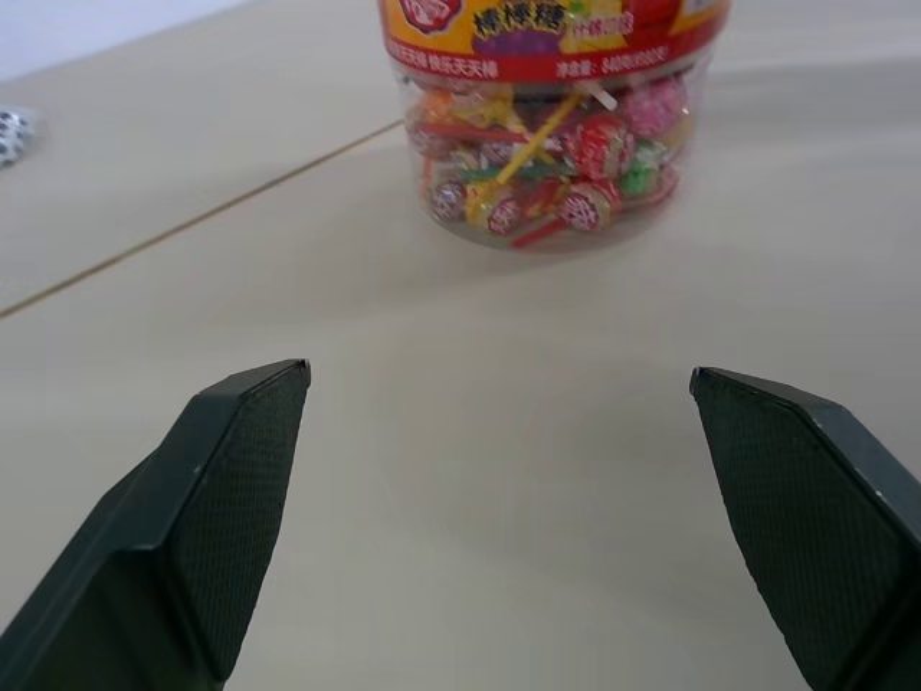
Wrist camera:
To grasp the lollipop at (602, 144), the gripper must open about 2 centimeters.
